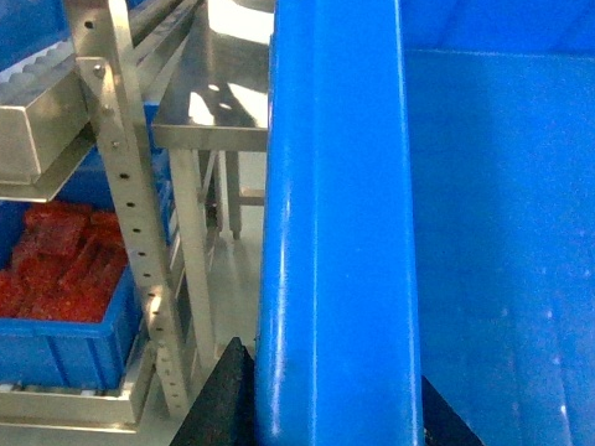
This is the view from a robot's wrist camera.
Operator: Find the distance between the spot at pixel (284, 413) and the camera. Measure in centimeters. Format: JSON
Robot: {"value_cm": 7.2}
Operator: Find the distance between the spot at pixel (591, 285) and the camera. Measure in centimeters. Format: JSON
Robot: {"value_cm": 24.4}
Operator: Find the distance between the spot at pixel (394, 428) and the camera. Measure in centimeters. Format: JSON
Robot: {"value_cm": 6.6}
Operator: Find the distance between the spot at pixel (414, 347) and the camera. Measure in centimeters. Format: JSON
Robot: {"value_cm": 6.9}
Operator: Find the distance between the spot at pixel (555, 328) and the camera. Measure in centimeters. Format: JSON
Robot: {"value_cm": 23.4}
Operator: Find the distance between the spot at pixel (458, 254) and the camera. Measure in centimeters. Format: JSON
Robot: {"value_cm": 24.5}
